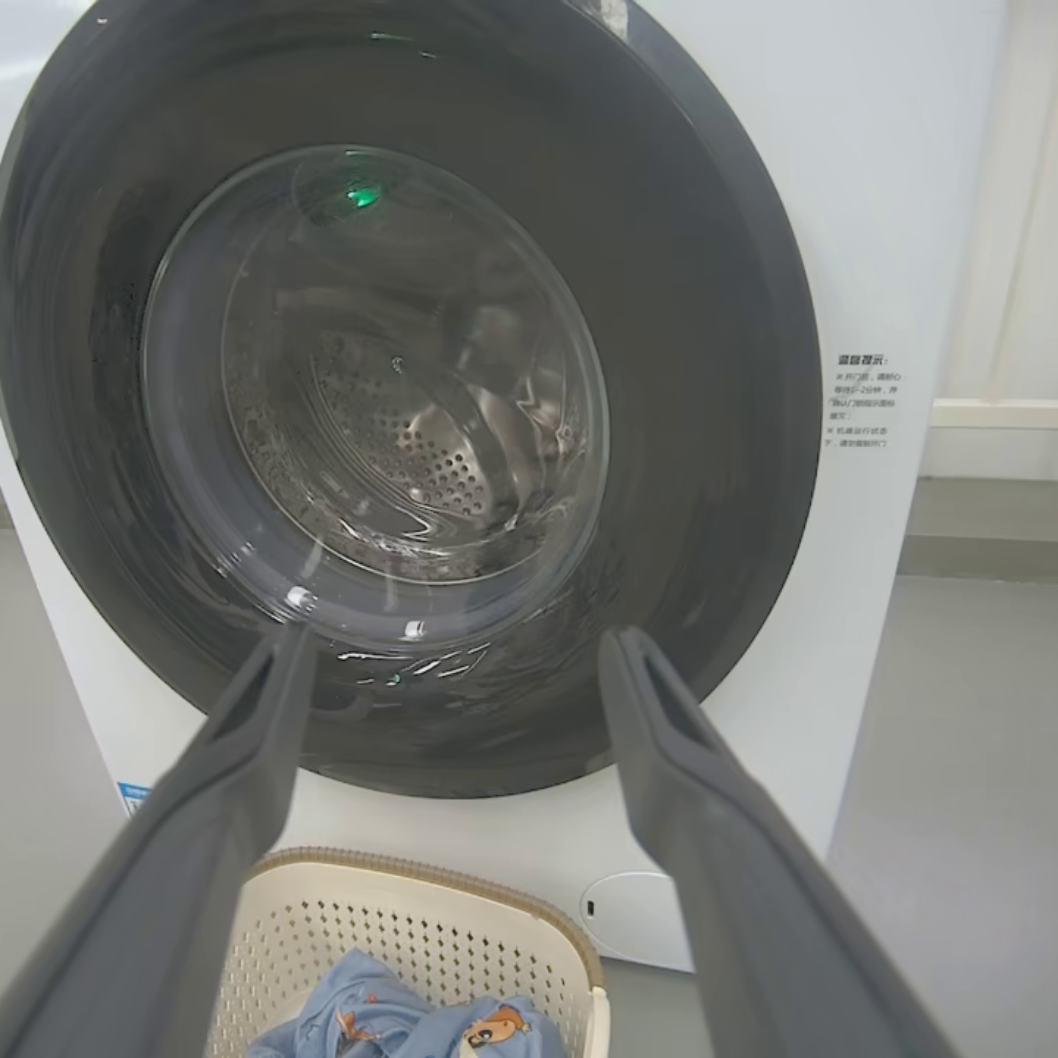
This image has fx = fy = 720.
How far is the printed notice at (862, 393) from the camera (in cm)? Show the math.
Real span ≈ 4.5 cm
Edges: (858, 448), (865, 354)
Span in the image = √((865 - 858)² + (448 - 354)²) = 94 px
Depth = focal length × real span / span in the image = 720 × 4.5 / 94 = 34.5 cm
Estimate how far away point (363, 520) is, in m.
0.487
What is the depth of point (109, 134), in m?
0.353
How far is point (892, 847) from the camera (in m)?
0.648
